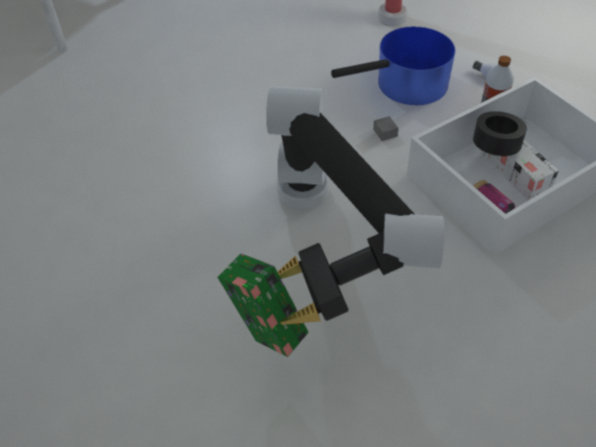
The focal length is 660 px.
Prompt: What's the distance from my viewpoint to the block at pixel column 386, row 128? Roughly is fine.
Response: 1.6 m

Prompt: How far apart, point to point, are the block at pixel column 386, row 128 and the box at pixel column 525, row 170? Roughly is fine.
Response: 0.4 m

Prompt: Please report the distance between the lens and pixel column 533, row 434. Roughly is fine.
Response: 1.2 m

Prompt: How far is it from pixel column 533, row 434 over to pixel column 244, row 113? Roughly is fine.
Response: 1.1 m

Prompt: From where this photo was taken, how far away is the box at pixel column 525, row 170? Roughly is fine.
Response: 1.5 m

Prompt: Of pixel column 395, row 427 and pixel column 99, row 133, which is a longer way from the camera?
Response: pixel column 99, row 133

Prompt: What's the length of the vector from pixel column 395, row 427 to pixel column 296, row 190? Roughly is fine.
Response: 0.6 m

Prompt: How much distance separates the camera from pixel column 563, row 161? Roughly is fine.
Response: 1.6 m

